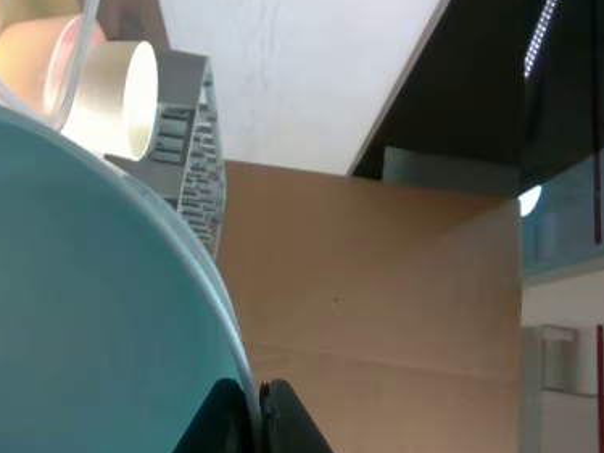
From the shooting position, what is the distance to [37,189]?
108 mm

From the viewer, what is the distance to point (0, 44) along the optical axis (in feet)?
0.951

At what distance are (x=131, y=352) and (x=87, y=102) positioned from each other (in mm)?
214

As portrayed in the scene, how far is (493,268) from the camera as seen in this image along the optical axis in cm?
123.7

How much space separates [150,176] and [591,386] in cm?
224.3

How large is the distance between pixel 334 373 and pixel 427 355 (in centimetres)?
20.9

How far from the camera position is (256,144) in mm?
1103

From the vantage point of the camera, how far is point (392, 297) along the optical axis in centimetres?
119.0

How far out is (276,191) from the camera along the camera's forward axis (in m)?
1.202

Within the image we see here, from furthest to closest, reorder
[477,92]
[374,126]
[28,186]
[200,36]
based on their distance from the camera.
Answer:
[374,126] → [477,92] → [200,36] → [28,186]

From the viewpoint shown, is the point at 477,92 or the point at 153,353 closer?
the point at 153,353

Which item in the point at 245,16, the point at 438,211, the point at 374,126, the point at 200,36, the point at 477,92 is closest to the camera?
the point at 245,16

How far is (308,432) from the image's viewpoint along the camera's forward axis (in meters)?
0.072

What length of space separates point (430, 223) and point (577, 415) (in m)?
1.615

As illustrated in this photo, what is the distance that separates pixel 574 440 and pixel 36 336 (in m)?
2.762

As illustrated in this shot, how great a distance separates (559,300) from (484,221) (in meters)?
1.104

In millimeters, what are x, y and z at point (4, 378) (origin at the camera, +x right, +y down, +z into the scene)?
(-75, 38, 125)

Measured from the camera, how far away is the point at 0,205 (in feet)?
0.359

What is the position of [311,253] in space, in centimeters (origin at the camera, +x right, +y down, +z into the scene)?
(1.7, 6.1, 118.4)

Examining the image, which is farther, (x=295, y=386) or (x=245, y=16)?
(x=295, y=386)

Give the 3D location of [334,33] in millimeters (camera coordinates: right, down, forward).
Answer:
(42, -265, 722)

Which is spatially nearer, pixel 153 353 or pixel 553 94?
pixel 153 353

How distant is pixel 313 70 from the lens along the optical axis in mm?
814
